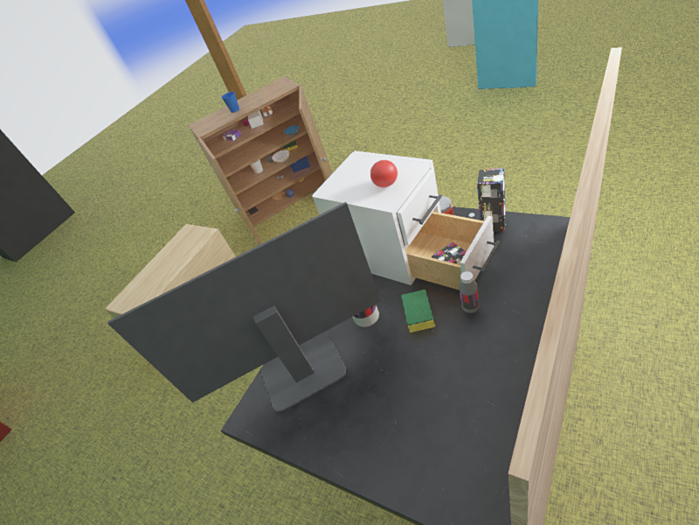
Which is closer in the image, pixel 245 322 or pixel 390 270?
pixel 245 322

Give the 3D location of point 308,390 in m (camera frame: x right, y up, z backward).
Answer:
(-0.107, -0.338, -1.168)

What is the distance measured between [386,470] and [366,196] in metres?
0.689

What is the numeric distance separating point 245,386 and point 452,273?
47.78 inches

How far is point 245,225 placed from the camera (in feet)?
9.547

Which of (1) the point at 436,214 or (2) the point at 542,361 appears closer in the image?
(2) the point at 542,361

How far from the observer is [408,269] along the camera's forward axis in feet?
4.269

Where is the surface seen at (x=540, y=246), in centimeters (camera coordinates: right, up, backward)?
(56.6, 4.8, -131.1)

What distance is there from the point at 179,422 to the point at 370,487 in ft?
4.283

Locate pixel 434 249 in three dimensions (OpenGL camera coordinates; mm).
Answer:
(269, 40, -1394)

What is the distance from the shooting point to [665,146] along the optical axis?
2.362 meters

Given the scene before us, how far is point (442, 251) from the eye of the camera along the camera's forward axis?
4.404 feet

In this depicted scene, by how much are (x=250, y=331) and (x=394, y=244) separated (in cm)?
45.9

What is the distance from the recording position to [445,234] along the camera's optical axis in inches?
55.46

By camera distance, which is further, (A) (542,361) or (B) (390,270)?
(B) (390,270)

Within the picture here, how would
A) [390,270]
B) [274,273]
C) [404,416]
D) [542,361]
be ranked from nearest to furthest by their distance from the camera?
[542,361] → [274,273] → [404,416] → [390,270]

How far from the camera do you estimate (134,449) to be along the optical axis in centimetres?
193.8

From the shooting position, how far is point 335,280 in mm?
1072

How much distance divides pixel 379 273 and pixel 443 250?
0.209 meters

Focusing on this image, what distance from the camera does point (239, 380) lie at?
2.045 m

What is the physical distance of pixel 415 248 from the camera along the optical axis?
1.423 metres

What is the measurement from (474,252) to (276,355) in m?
0.599

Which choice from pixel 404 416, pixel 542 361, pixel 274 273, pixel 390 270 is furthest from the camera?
pixel 390 270
